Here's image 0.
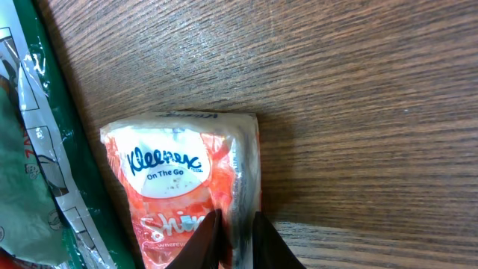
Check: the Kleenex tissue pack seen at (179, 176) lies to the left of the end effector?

Yes

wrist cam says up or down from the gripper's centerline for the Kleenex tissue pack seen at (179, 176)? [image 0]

Up

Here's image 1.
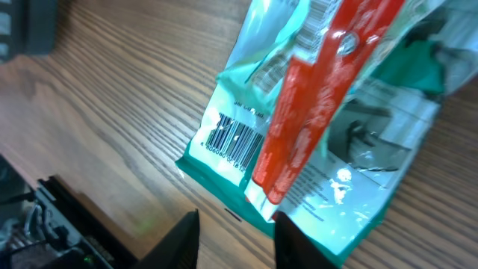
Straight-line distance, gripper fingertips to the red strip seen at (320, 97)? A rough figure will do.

6 cm

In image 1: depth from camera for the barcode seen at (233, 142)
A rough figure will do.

18 cm

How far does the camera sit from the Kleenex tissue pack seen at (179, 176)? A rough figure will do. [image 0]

8 cm

